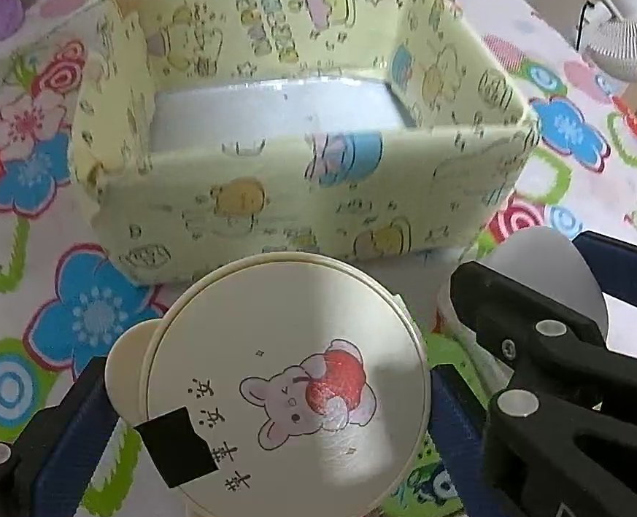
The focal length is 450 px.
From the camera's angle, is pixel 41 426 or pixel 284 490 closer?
pixel 41 426

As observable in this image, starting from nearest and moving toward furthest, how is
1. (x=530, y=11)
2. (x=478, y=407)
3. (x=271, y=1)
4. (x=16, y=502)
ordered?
(x=16, y=502)
(x=478, y=407)
(x=271, y=1)
(x=530, y=11)

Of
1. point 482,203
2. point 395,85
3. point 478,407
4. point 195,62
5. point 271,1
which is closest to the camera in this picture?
point 478,407

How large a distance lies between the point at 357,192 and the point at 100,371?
0.119 meters

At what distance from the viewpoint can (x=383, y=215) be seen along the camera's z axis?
201mm

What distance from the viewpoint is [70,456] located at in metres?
0.075

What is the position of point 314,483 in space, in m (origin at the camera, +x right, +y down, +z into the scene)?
(0.000, 0.055, 0.100)

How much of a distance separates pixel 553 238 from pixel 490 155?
56 mm

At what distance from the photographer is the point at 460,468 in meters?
0.087

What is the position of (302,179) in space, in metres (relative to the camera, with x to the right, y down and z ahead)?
(-0.006, -0.029, 0.162)

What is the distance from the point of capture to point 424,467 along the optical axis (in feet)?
0.626

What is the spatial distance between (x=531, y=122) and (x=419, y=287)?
0.109 meters

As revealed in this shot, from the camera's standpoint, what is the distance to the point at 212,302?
10.6 centimetres

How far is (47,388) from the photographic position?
0.195 m

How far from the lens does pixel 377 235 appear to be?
218 mm

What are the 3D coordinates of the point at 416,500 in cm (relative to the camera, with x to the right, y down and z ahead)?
(4.8, 11.2, 18.4)

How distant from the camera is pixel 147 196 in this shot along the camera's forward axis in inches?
5.90

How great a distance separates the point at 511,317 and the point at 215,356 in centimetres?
7.3

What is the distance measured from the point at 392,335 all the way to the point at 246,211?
8.5 centimetres

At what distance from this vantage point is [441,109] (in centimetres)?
24.6

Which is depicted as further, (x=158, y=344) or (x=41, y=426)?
(x=158, y=344)

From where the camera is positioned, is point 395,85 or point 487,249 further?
point 395,85

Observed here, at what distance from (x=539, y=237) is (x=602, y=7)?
2.414 feet
